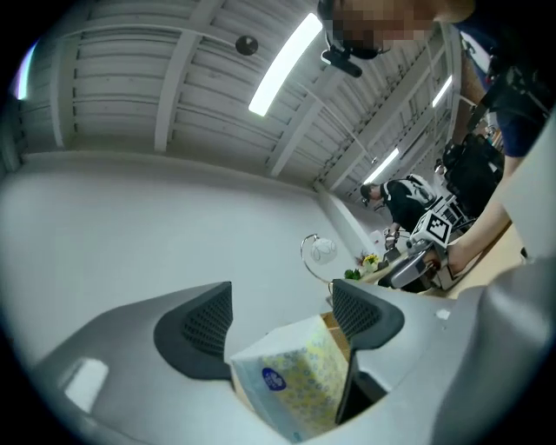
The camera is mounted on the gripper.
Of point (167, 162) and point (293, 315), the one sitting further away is point (167, 162).
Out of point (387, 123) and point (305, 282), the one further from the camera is point (387, 123).
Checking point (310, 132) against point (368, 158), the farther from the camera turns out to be point (368, 158).
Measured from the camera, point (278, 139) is 6.7 feet away.
